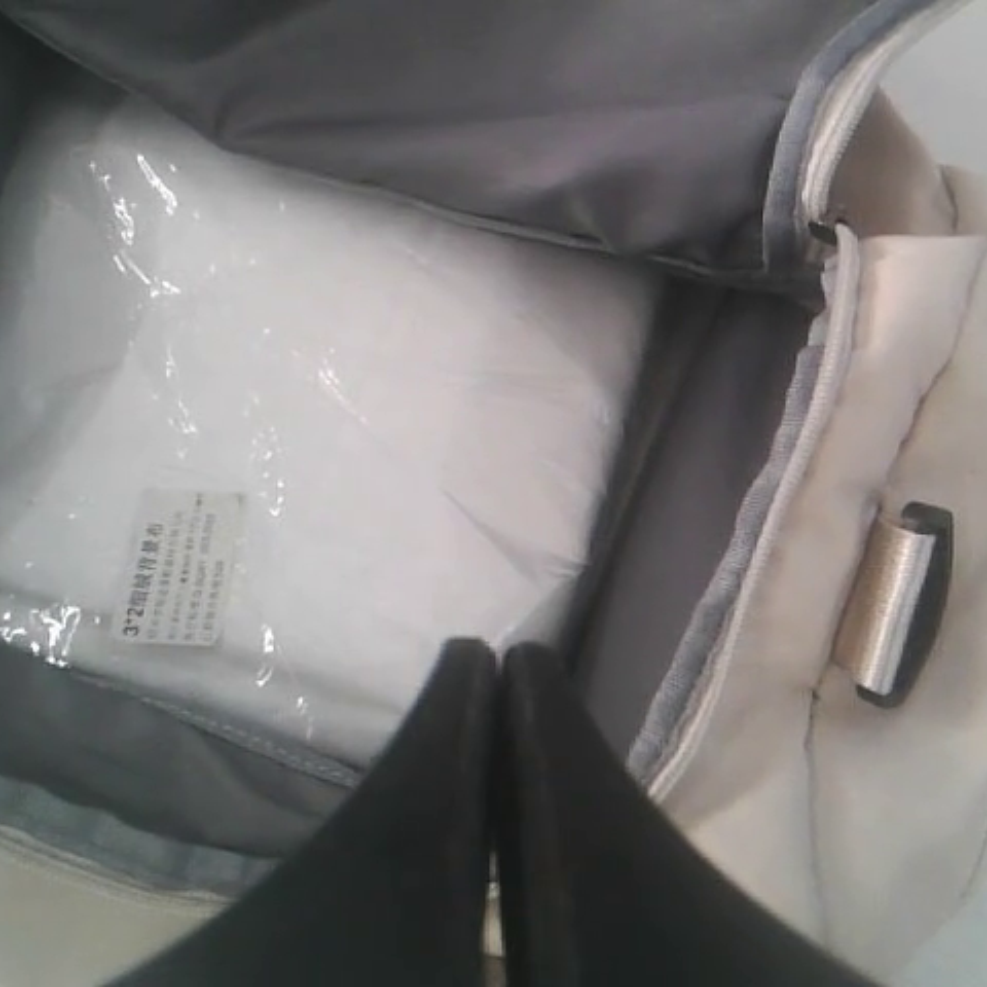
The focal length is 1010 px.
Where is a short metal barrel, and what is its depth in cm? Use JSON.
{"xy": [893, 601], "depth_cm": 23.2}
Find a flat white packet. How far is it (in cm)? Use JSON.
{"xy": [299, 432], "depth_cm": 32.4}
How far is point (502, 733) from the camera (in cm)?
9.5
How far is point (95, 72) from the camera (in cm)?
32.8
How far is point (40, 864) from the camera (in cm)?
23.3
